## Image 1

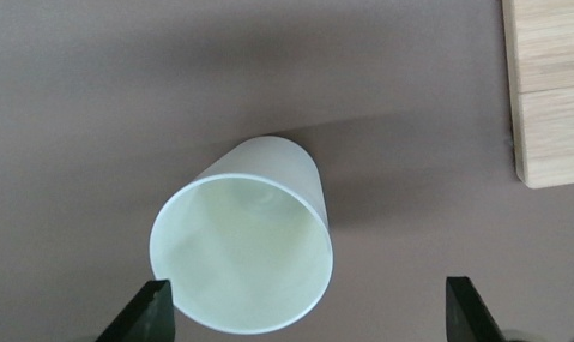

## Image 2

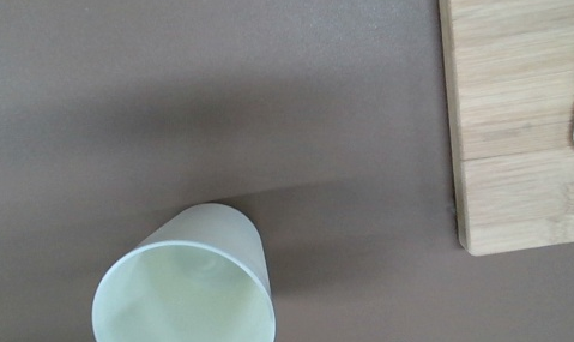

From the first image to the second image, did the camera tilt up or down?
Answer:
up
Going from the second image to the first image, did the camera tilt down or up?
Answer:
down
